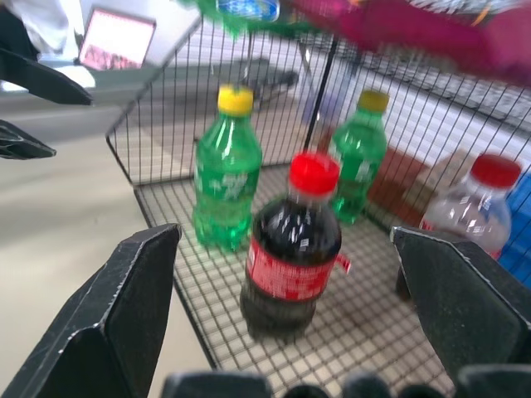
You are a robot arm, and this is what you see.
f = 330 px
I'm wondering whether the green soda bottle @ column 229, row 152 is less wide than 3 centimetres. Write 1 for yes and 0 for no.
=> 0
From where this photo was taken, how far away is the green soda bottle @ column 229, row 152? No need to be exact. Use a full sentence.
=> The green soda bottle @ column 229, row 152 has a depth from the camera of 28 centimetres.
